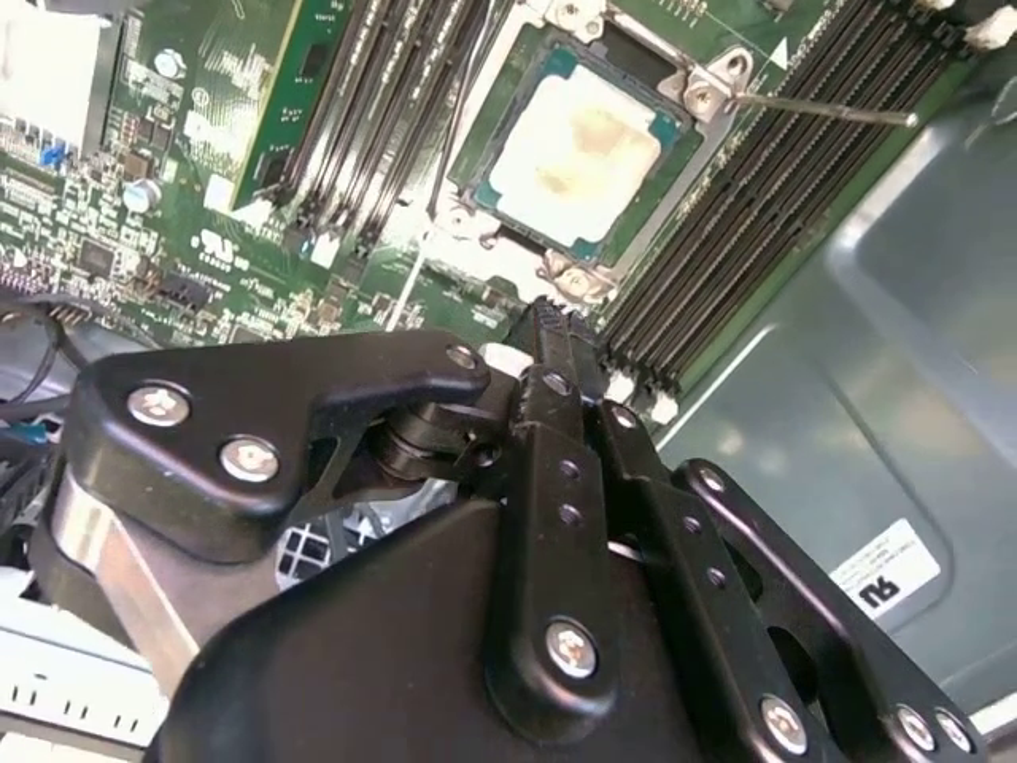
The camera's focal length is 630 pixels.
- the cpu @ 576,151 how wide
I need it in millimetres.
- 43 mm.
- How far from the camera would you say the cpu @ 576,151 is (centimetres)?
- 19.4 cm.
